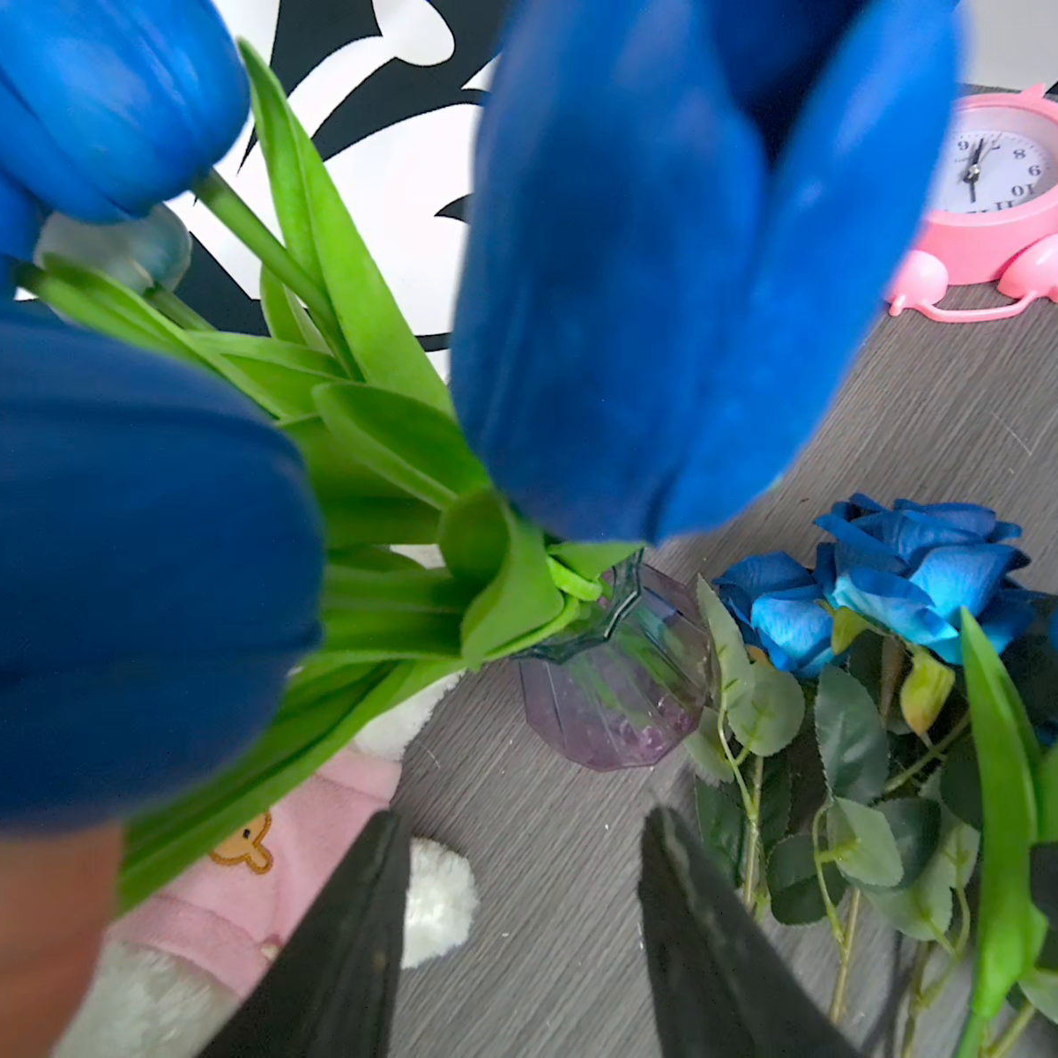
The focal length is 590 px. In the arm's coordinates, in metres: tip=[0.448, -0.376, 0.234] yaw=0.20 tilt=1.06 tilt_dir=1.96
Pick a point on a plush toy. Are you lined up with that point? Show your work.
Plush toy: pixel (189, 953)
Going straight down, the gripper lands at: (667, 882)
Gap right in the image ≈ -0.186 m
Gap up in the image ≈ -0.022 m
Image right, in the arm's axes = (cos(yaw), sin(yaw)) = (cos(0.20), sin(0.20)) = (0.980, 0.199)
Image up, in the arm's axes = (-sin(yaw), cos(yaw)) = (-0.199, 0.980)
Move = gap right * image right + gap up * image up = -0.186 * (0.980, 0.199) + (-0.022) * (-0.199, 0.980) = (-0.178, -0.059) m
New position = tip + move = (0.448, -0.376) + (-0.178, -0.059) = (0.270, -0.435) m
Length of the move = sqrt((-0.178)^2 + (-0.059)^2) = 0.188 m
Lined up (within 0.02 m)? 0.188 >= 0.02, so no
